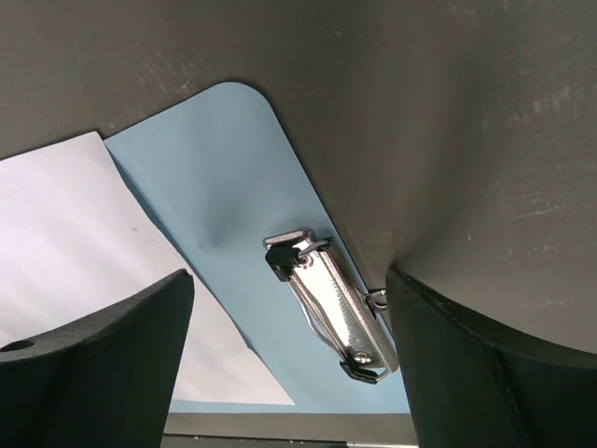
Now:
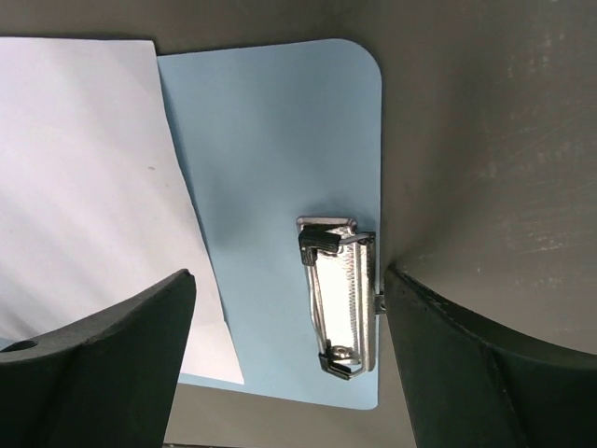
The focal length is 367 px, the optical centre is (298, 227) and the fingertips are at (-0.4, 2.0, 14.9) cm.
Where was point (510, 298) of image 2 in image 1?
[503, 269]
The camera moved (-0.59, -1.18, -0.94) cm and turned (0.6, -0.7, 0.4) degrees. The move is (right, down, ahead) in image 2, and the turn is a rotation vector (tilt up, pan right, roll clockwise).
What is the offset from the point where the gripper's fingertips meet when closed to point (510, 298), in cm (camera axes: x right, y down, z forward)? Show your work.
Same point in image 1: (503, 269)
Lens distortion: small
With the camera's turn undone = (503, 269) rotated by (-0.6, 0.7, -0.4) degrees = (509, 272)
Disparity in y = 272 - 298 = -26 px
Pixels from centre = 272 - 227 = 45 px
Depth = (focal length · move down - pixels from centre · move ahead) / disparity = (367 · (-1.18) - 45 · (-0.94)) / (-26) = (-433.06 - (-42.3)) / (-26) = -390.76 / (-26) = 15.0 cm
Right of the camera = (x - centre x) · depth / focal length = (510 - 298) · 15.0 / 367 = 8.7 cm
Down from the camera = (y - centre y) · depth / focal length = (298 - 227) · 15.0 / 367 = 2.9 cm
From the fingertips = (right, down, depth) - fingertips = (8.7, 2.9, 15.0) - (-0.4, 2.0, 14.9) = (9.1, 0.9, 0.1) cm
Between the fingers? no
